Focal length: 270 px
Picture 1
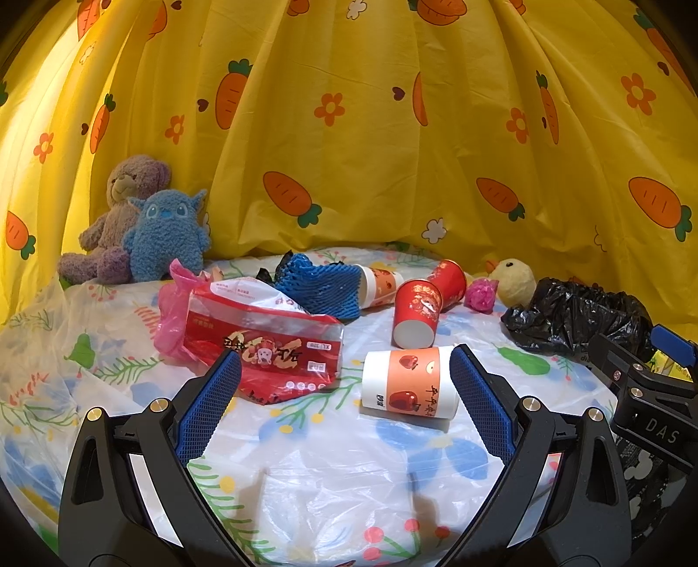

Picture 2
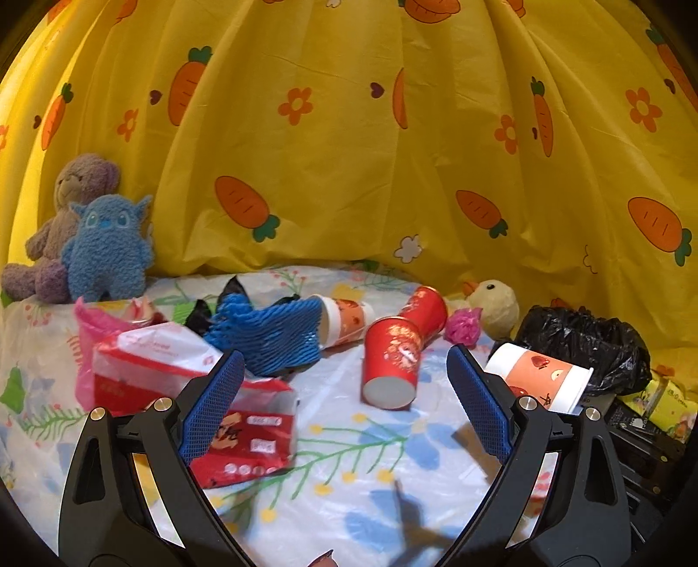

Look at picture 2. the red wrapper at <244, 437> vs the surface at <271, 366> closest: The red wrapper at <244, 437>
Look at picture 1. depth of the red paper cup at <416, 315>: 30.5 cm
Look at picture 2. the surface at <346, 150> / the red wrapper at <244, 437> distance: 44.8 cm
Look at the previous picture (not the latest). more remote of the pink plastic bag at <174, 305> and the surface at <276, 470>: The pink plastic bag at <174, 305>
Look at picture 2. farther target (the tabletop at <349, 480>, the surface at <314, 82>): The surface at <314, 82>
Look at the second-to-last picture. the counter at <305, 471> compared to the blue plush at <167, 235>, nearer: The counter
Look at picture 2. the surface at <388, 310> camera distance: 45.2 cm
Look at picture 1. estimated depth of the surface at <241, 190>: 48.9 cm
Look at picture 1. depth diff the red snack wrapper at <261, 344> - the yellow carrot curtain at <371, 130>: -25.2 cm
